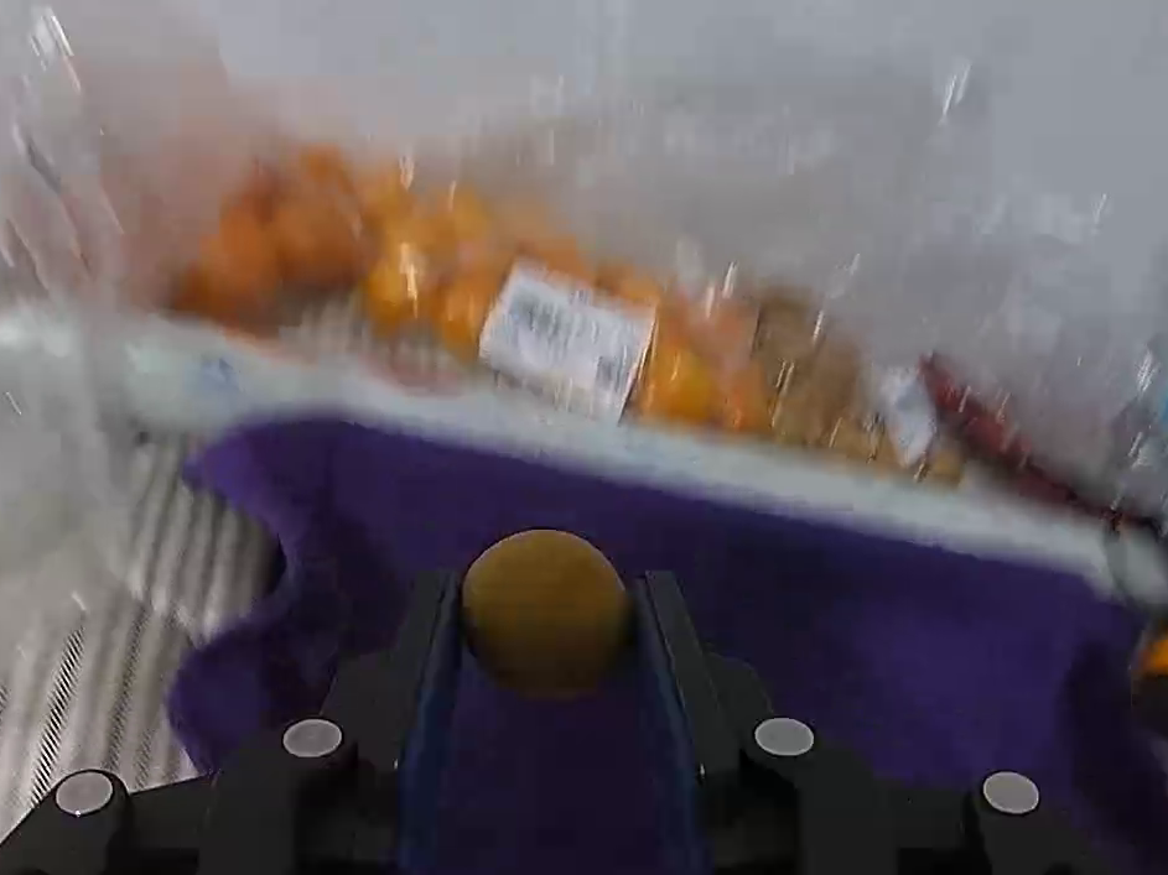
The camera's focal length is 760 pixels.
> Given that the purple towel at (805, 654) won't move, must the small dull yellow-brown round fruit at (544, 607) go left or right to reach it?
Right
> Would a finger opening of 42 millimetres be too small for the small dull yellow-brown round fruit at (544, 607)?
Nope
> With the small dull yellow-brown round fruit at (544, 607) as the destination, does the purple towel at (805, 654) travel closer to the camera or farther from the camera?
Closer
